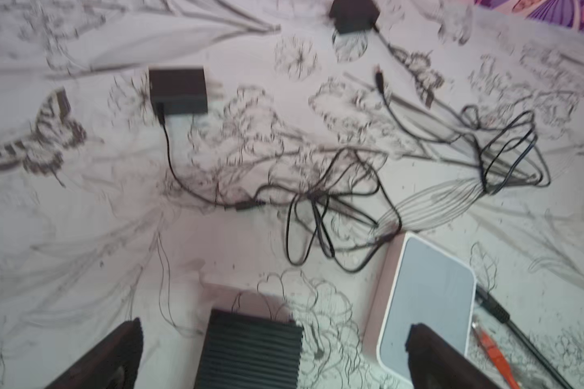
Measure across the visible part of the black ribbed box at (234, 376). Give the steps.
Actual size ~ 6.5 cm
Opposite edges: (197, 370), (296, 387)
Size in the image = sqrt((296 - 197)**2 + (387 - 370)**2) = 100 px
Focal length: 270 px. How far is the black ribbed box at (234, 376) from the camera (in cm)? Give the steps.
Depth = focal length * actual size / size in the image = 270 * 6.5 / 100 = 17.6 cm
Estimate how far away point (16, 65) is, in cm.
24.9
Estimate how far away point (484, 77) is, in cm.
36.7
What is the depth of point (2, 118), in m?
0.23
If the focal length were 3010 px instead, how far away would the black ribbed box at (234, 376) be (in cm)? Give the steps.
Depth = focal length * actual size / size in the image = 3010 * 6.5 / 100 = 195.7 cm
